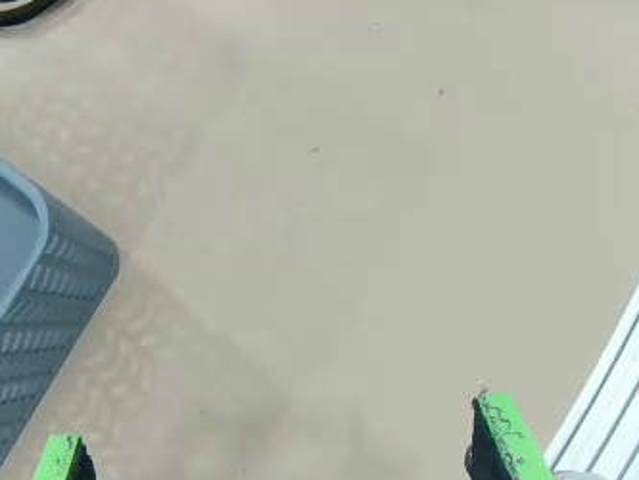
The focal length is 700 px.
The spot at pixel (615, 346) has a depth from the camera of 492 millimeters.
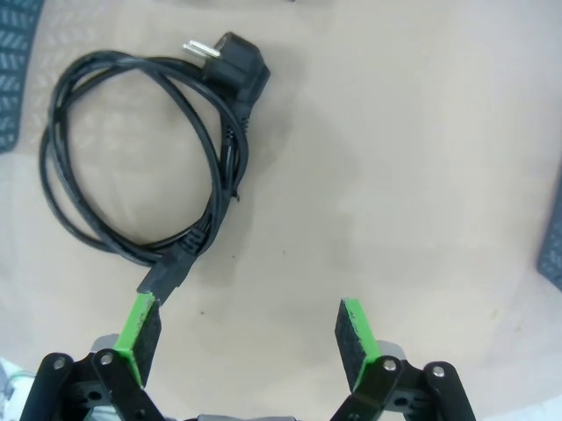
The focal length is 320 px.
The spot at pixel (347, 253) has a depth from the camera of 231 millimeters.
